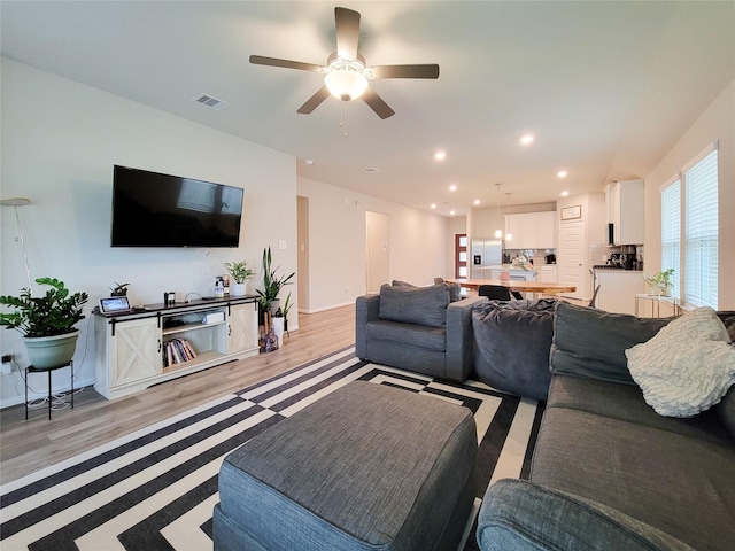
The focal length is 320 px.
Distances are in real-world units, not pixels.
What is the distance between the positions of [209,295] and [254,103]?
2.15 metres

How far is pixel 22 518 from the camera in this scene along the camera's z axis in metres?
1.42

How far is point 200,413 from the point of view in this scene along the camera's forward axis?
231 centimetres

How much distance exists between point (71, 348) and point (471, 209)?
939cm

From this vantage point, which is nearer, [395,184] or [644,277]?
[644,277]

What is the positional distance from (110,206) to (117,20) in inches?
61.4

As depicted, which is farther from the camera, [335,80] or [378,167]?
[378,167]

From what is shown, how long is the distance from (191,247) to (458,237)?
1043cm

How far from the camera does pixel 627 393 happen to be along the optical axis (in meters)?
1.58

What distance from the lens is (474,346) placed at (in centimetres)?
289

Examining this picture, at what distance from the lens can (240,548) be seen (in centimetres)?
102

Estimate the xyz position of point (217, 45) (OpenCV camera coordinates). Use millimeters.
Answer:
(-1062, -1631, 2234)

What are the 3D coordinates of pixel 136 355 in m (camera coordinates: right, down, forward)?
(-1.97, 0.68, 2.69)

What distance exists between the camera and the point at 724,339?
1.39 meters

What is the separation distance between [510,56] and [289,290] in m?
3.79

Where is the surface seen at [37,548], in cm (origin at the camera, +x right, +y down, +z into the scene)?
(-133, 110, 127)

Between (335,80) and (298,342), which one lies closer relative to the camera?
(335,80)

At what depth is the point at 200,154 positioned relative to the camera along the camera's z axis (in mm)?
3568

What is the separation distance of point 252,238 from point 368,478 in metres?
3.66

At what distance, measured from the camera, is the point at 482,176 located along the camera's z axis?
18.8 feet

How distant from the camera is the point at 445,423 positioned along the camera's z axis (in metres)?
1.32

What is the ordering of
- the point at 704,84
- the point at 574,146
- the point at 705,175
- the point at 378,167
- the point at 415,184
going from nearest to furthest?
the point at 704,84, the point at 705,175, the point at 574,146, the point at 378,167, the point at 415,184

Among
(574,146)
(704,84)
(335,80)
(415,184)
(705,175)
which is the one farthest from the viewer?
(415,184)
